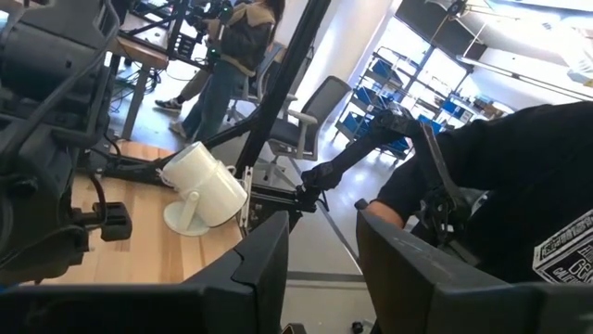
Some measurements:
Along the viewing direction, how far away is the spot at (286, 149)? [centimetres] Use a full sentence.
The spot at (286, 149) lies at roughly 250.3 centimetres from the camera.

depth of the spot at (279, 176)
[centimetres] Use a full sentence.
The camera sees the spot at (279, 176) at a depth of 293.4 centimetres.

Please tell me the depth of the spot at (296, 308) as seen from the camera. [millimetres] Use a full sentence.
From where the picture was taken, the spot at (296, 308) is about 1694 millimetres away.

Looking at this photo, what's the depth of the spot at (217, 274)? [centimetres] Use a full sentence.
From the lens, the spot at (217, 274) is about 6.2 centimetres away.

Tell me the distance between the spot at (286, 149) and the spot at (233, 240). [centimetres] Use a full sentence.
The vector from the spot at (286, 149) to the spot at (233, 240) has a length of 186.5 centimetres.

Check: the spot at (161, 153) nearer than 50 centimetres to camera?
no

